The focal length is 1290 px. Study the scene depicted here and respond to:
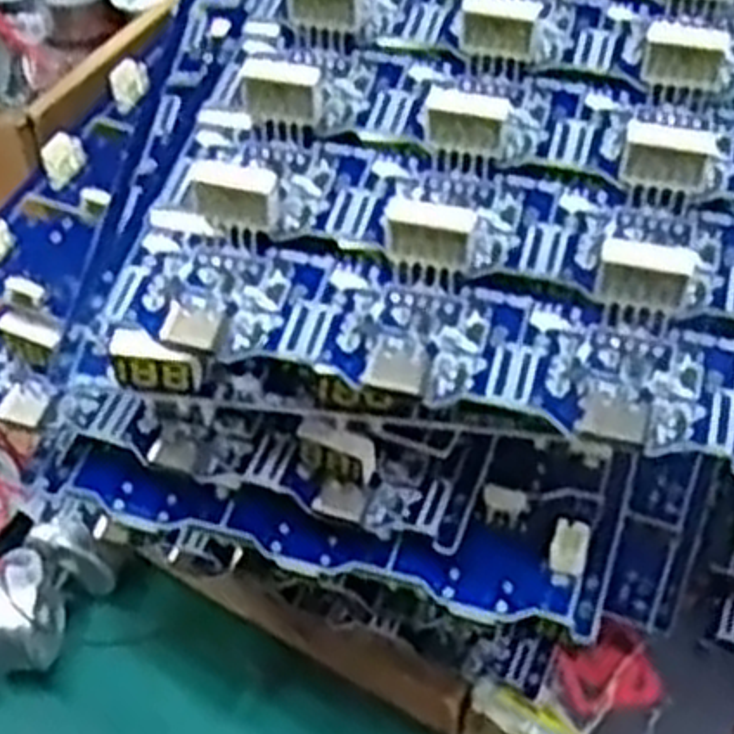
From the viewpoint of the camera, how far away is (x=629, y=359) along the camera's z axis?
0.602 feet

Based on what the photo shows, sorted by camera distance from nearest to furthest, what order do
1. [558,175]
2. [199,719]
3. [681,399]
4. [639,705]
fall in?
1. [681,399]
2. [558,175]
3. [639,705]
4. [199,719]

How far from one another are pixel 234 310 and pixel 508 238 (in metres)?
0.044

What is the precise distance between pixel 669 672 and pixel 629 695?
0.010m

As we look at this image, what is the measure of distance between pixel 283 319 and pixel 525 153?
5.1 centimetres

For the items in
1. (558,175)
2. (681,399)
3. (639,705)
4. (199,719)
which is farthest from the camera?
(199,719)

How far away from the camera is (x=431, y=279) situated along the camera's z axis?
0.190m

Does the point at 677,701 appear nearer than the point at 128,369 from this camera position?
No

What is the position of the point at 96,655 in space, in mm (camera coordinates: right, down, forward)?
(-64, 68, 302)

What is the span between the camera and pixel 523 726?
263 millimetres

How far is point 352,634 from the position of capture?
0.905 ft

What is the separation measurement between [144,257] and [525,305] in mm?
58

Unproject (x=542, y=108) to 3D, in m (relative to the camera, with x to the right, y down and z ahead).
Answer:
(0.029, -0.043, 0.215)

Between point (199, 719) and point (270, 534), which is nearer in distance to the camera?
point (270, 534)

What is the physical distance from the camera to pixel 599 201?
0.664ft

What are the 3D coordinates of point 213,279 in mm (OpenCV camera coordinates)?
(-23, -13, 193)

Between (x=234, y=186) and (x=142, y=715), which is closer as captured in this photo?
(x=234, y=186)

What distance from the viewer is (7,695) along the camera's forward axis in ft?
0.976

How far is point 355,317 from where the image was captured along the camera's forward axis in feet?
0.617

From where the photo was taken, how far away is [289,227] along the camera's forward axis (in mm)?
199

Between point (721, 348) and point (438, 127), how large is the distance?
54mm

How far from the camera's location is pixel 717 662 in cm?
27.1

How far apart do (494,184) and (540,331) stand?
0.031m
